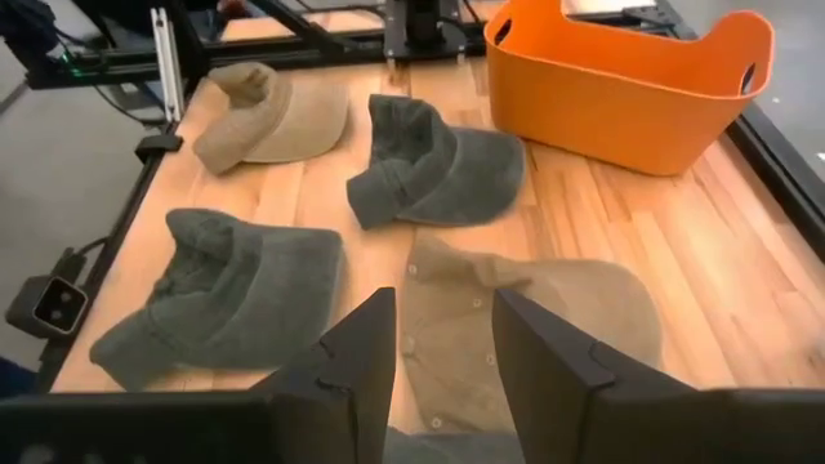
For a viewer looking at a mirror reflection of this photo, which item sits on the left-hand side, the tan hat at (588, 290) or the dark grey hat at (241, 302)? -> the tan hat
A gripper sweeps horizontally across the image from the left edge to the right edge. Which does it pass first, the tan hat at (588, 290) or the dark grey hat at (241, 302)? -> the dark grey hat
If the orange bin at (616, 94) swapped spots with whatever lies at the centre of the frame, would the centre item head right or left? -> right
